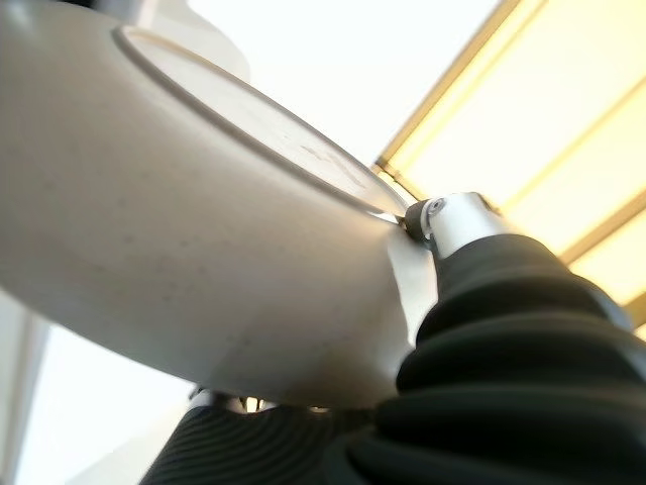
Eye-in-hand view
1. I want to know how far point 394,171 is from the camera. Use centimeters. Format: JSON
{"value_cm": 71}
